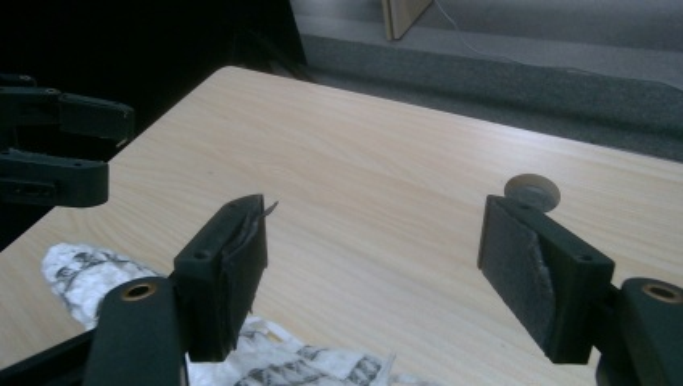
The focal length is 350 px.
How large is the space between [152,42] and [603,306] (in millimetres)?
1350

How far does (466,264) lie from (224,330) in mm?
277

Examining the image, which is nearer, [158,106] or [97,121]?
[97,121]

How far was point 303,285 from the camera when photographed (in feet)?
1.093

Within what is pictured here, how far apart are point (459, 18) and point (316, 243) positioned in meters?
1.698

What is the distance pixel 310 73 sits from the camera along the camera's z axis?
1.718 metres

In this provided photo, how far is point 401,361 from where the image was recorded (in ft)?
0.899

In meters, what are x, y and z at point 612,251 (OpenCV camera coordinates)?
(0.226, 0.049, 0.289)

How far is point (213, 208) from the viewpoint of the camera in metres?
0.422

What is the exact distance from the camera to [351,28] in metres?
1.851

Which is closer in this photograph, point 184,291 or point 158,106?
point 184,291

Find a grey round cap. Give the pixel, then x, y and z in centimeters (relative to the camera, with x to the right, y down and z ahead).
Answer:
[532,192], at (19.1, -0.1, 34.8)

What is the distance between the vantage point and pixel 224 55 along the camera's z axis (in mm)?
1416

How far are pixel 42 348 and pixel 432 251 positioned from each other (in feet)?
1.325

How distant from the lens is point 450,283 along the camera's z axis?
0.303 metres

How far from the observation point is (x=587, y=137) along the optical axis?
1108 millimetres

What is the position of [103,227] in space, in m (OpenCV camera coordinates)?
(-0.302, 0.045, 0.444)

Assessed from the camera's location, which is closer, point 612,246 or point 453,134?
point 612,246

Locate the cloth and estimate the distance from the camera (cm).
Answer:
(79, 269), 14.3 cm
